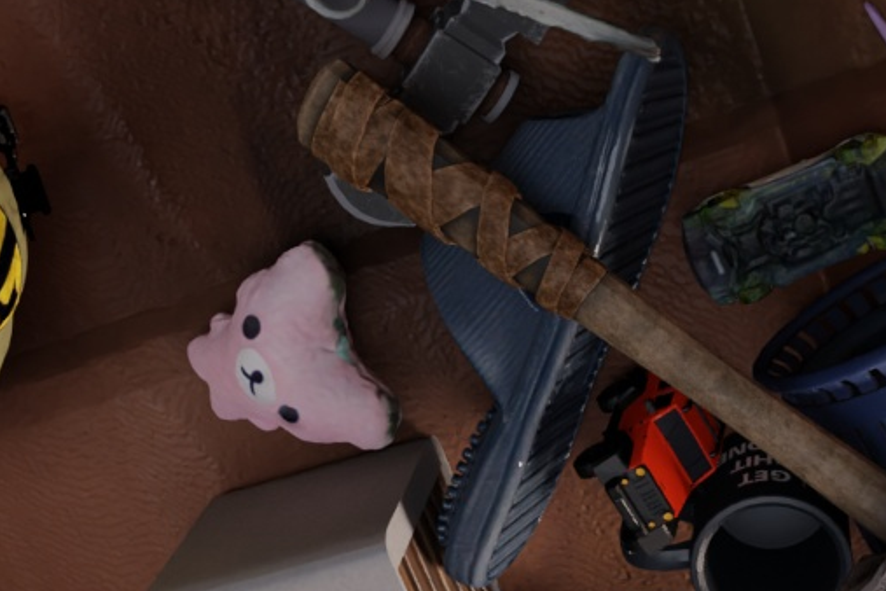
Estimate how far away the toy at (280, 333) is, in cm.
72.9
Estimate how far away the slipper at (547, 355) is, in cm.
69.1
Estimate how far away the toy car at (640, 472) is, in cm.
70.7
